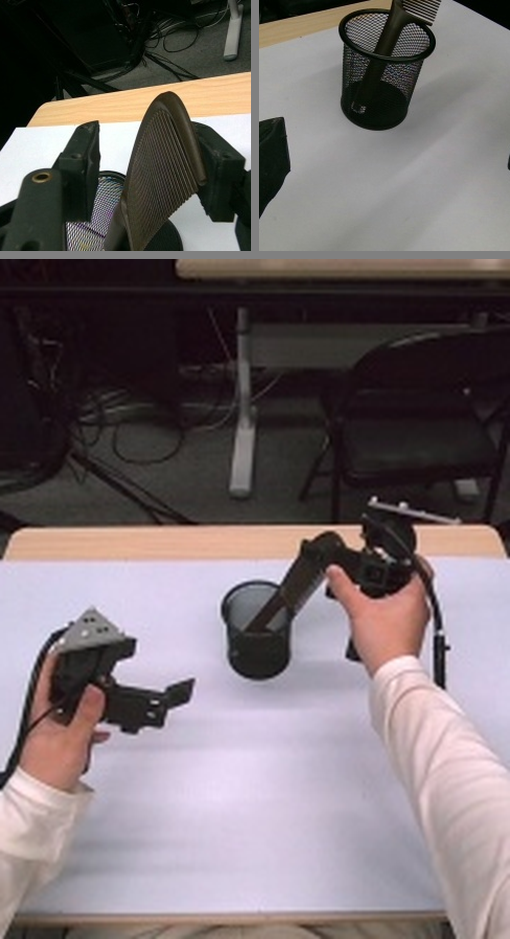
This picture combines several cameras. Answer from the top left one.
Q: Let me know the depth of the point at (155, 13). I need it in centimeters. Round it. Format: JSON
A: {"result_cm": 194}
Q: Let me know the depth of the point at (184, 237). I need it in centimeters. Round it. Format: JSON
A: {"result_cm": 23}
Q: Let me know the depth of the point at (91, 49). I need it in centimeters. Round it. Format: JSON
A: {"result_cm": 160}
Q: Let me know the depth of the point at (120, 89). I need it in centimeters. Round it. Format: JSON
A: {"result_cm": 161}
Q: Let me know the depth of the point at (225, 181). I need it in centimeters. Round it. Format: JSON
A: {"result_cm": 7}
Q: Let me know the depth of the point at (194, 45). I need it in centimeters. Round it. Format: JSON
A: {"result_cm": 151}
